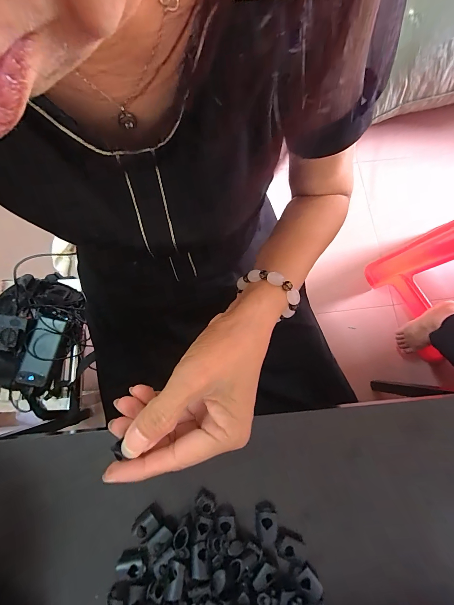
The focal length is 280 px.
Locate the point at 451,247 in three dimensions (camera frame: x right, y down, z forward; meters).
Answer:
(0.585, -0.144, 0.730)

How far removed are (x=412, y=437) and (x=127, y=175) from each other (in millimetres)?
316

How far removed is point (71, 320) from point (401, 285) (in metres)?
0.939

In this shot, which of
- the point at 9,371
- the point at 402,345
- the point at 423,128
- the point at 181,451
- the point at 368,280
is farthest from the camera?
the point at 423,128

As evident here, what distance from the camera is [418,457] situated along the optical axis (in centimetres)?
23.7

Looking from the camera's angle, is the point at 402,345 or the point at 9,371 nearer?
the point at 9,371

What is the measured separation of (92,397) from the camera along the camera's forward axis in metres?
0.790

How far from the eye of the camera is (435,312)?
31.96 inches

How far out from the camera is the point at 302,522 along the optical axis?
0.798 ft

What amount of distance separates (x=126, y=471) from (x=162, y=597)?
0.346ft

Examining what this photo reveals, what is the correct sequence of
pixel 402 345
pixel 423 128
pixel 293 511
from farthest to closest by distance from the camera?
pixel 423 128 → pixel 402 345 → pixel 293 511

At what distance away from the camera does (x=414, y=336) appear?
856mm

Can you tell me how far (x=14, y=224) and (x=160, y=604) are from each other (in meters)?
1.322

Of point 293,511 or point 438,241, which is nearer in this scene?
point 293,511

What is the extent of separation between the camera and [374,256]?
1012mm

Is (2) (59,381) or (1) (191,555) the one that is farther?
(2) (59,381)

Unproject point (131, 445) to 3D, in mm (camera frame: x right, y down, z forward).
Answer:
(-58, 87, 171)

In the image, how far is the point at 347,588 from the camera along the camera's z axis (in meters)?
0.214

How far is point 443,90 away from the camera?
3.020 feet

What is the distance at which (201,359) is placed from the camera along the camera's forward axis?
17.6cm

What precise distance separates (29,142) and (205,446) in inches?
8.38

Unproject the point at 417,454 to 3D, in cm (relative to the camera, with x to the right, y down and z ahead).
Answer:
(16.1, 12.9, 23.7)
